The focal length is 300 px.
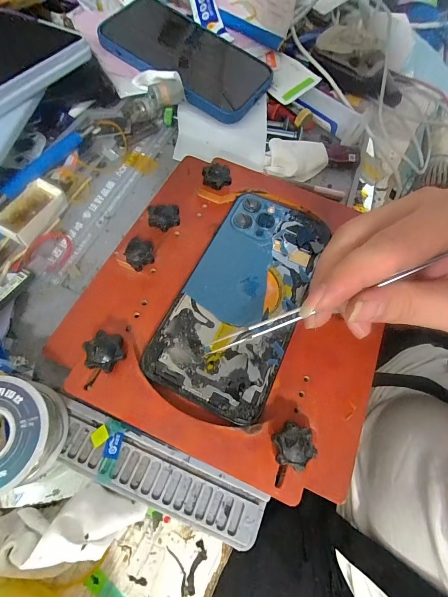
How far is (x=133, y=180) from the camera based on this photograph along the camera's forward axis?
255 millimetres

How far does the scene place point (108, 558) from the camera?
0.160 metres

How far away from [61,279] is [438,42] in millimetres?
560

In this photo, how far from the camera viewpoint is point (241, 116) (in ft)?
0.917

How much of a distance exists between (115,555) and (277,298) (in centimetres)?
17.0

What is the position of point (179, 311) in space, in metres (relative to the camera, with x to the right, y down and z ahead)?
(-0.029, 0.008, 0.194)

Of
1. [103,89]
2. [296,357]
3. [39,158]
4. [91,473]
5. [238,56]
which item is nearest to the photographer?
[91,473]

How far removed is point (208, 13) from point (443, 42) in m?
0.344

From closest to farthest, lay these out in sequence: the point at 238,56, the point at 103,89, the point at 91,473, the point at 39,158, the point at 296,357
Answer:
the point at 91,473
the point at 296,357
the point at 39,158
the point at 103,89
the point at 238,56

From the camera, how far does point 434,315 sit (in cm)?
15.5

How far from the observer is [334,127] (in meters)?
0.287

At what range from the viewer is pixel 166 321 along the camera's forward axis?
0.190 metres

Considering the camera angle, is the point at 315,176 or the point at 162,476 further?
the point at 315,176

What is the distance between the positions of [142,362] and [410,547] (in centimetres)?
27.4

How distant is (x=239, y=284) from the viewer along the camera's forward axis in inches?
8.21

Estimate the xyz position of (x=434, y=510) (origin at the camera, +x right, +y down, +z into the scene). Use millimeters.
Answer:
(172, 173, 253)

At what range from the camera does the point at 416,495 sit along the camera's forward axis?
0.875 ft

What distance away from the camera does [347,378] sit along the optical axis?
7.65 inches

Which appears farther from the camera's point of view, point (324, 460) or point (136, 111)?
point (136, 111)

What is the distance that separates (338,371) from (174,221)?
14.9 cm

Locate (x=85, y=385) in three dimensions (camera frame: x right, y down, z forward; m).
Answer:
(-0.079, 0.049, 0.171)

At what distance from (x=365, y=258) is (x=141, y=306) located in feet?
0.452
